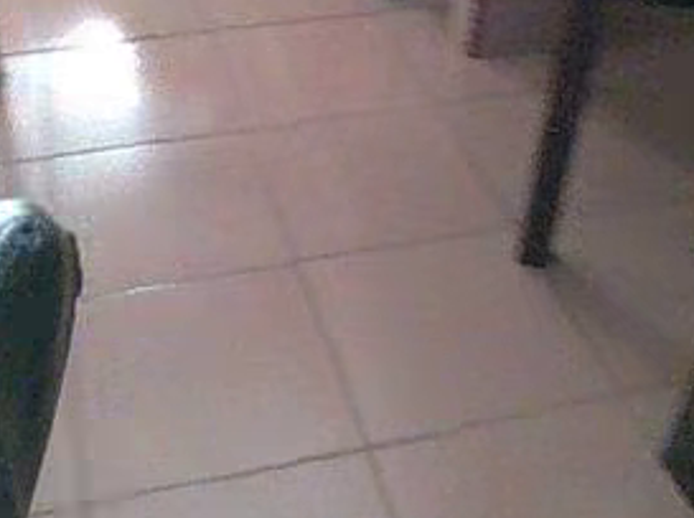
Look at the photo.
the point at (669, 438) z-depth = 1011mm
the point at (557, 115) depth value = 1086mm
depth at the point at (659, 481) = 1010mm
